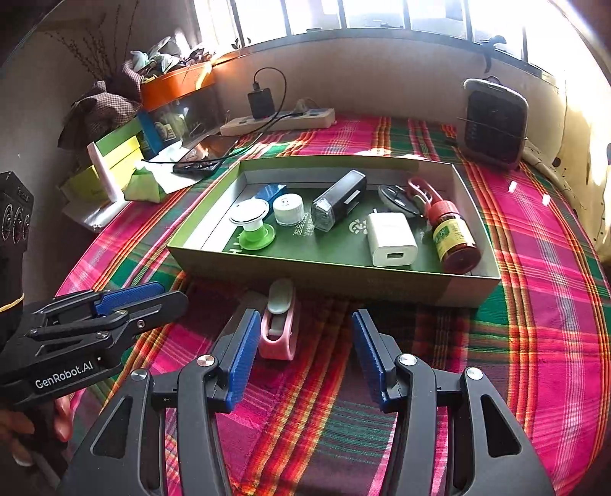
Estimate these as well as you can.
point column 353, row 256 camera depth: 17.9 cm
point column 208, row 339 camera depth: 14.9 cm
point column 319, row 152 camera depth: 31.7 cm
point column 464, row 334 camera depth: 12.1 cm
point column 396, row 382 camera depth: 7.0 cm
